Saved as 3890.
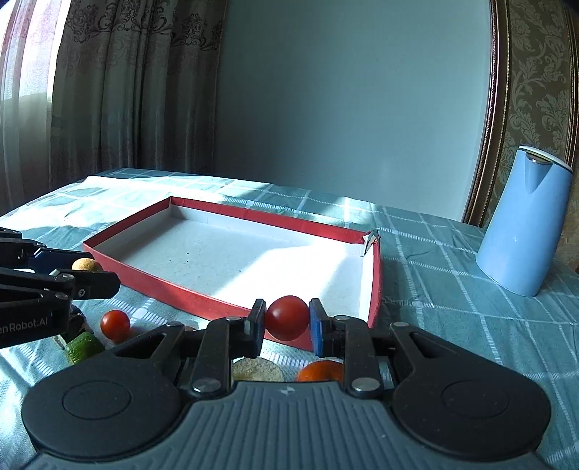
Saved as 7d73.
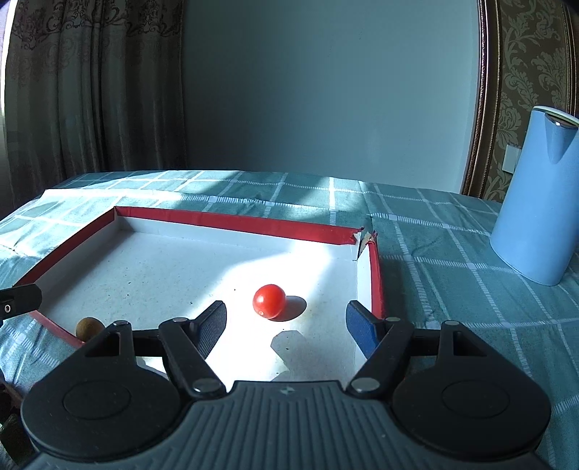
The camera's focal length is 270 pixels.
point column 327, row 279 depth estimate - 25 centimetres.
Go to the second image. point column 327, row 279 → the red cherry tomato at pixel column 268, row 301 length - 7 centimetres.
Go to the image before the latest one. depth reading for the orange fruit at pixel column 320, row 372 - 16 centimetres.
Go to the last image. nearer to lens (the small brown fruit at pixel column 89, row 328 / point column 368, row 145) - The small brown fruit at pixel column 89, row 328.
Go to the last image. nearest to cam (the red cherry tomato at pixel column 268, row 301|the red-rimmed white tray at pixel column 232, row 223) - The red cherry tomato.
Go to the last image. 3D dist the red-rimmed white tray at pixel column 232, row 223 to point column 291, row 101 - 84 centimetres.
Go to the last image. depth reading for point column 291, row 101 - 94 centimetres.
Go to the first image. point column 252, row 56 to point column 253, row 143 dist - 44 centimetres.
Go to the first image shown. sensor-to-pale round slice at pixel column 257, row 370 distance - 16 centimetres.
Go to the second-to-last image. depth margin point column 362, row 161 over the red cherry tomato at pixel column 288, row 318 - 91 centimetres.
